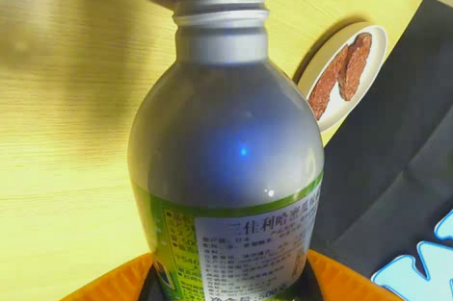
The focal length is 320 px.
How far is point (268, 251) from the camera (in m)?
0.089
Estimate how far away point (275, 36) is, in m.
0.312
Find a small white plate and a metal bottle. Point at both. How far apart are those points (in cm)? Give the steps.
Small white plate: at (341, 106), depth ≈ 49.3 cm
Metal bottle: at (226, 137), depth ≈ 7.7 cm
Difference across the image ≈ 18.6 cm
Depth difference = 49.3 - 7.7 = 41.6 cm
Distance = √(difference across the image² + depth difference²) = √(18.6² + 41.6²) = 45.6 cm
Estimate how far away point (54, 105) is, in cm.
21.2
